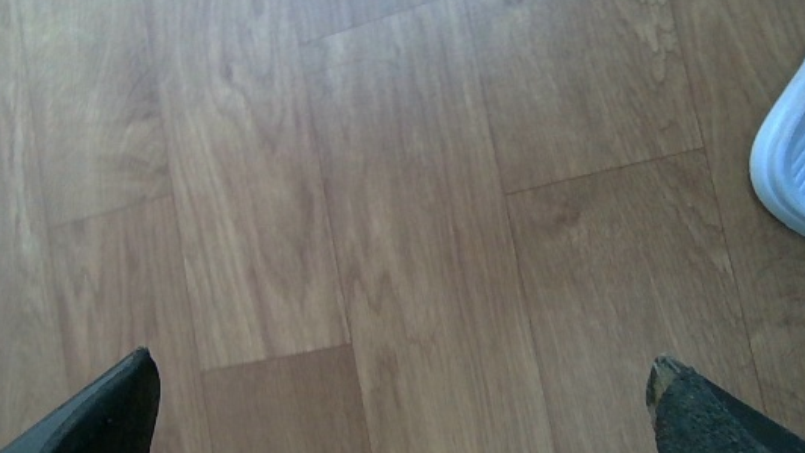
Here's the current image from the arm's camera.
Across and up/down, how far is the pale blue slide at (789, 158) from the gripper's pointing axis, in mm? right 212 / down 42
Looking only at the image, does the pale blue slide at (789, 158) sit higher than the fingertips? yes
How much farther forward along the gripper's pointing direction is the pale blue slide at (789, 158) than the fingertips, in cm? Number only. 19.8
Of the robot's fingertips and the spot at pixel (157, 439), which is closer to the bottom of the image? the spot at pixel (157, 439)
